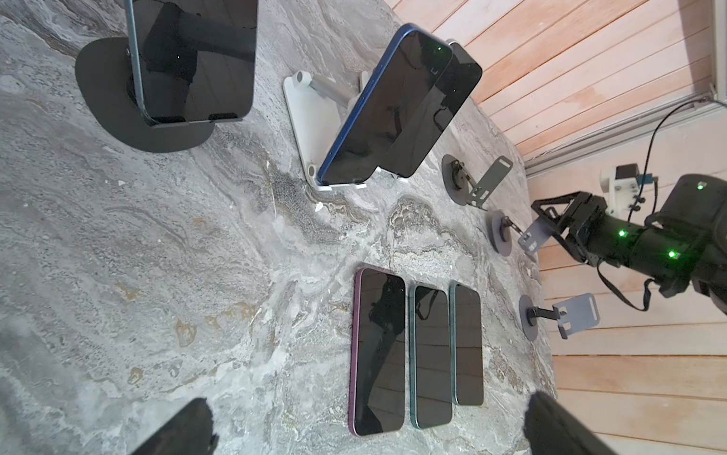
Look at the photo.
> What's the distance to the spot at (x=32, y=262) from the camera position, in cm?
Somewhere near 17.7 centimeters.
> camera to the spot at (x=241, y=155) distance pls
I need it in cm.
About 27.7 centimeters from the camera.
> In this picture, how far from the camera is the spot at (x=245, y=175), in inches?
That's 10.9 inches.
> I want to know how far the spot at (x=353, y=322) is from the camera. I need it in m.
Close to 0.314 meters.
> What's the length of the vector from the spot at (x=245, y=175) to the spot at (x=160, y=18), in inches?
Just about 4.9 inches.
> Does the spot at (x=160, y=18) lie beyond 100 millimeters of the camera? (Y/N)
Y.
